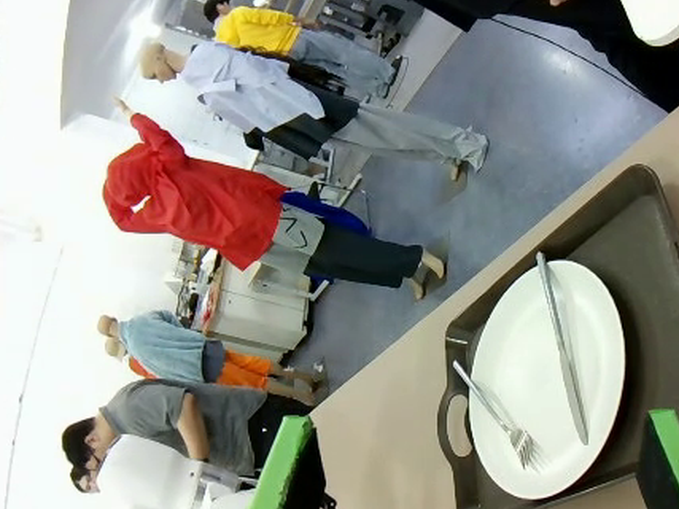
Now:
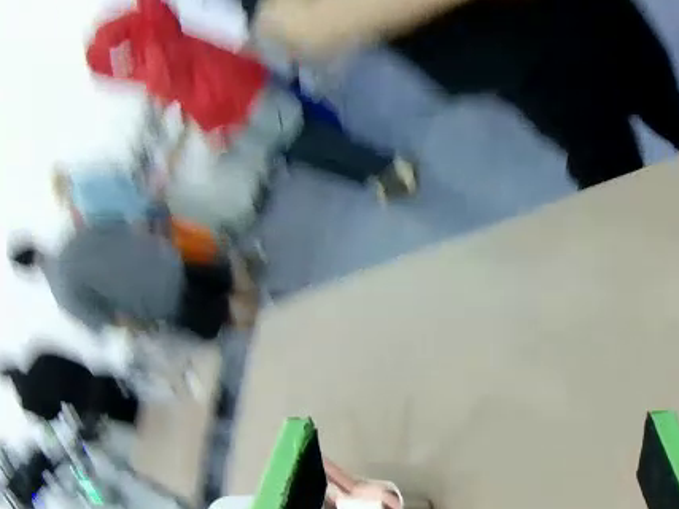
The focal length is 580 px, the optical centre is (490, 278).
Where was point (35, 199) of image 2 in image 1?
[93, 358]
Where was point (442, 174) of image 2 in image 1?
[466, 258]
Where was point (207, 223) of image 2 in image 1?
[263, 353]
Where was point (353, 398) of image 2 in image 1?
[384, 472]
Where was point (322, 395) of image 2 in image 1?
[360, 476]
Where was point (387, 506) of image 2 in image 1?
out of view
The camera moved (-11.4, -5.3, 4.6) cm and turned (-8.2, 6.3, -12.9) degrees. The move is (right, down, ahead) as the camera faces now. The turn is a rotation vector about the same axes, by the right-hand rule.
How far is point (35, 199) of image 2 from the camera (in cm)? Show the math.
Same point in image 1: (93, 358)
Lens distortion: too large to triangulate
Depth by eye ≈ 366.7 cm
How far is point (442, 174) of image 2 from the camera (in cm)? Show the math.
Same point in image 1: (466, 258)
Lens distortion: small
With the camera's turn undone = (466, 258) rotated by (8.2, -6.3, 12.9) degrees = (416, 162)
Shift in x = 416 - 442 = -26 px
Pixels from centre = 416 - 490 = -74 px
Depth = (focal length * move right - pixels from centre * move ahead) / shift = (580 * (-11.4) - (-74) * 4.6) / (-26) = (-6612 - (-340.4)) / (-26) = -6271.6 / (-26) = 241.2 cm
